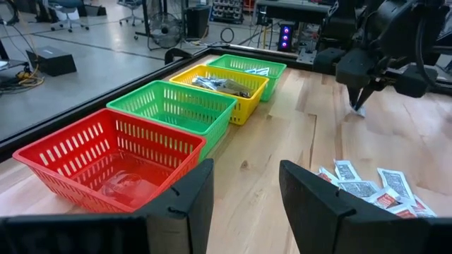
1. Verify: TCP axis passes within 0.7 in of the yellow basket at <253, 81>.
No
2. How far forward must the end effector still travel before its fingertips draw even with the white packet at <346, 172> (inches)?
Around 7.3 in to go.
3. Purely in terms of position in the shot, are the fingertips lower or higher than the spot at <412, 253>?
In the shot, the fingertips appear higher than the spot at <412, 253>.
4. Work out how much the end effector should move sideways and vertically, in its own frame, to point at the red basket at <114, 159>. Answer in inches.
Aligning the claw with the red basket at <114, 159> in gripper coordinates takes 6.6 in to the left and 3.6 in down.
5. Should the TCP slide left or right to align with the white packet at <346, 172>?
I'm going with right.
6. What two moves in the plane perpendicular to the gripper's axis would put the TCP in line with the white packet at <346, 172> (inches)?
Move 6.2 in to the right and 4.4 in down.
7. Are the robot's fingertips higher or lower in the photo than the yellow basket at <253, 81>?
The robot's fingertips are lower in the photo.
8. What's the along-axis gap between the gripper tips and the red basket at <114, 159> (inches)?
7.3 in.
